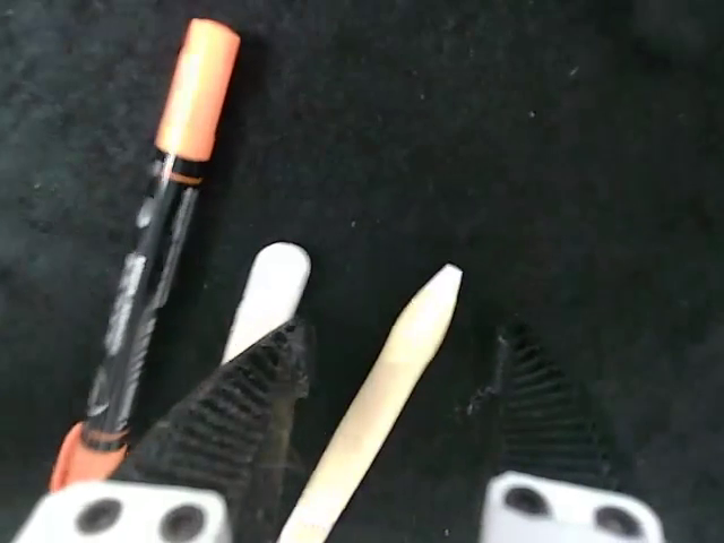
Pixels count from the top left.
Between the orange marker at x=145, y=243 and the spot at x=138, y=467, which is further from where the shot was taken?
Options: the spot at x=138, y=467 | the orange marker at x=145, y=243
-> the orange marker at x=145, y=243
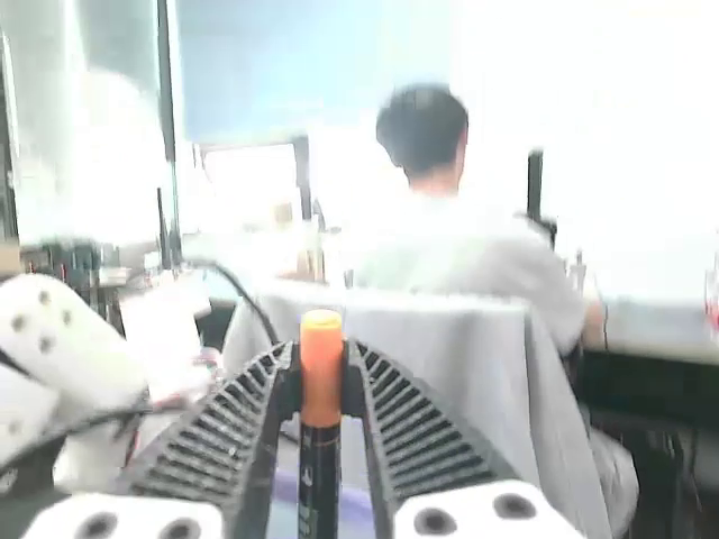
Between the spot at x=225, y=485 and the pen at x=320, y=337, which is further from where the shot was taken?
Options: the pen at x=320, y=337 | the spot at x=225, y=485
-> the pen at x=320, y=337
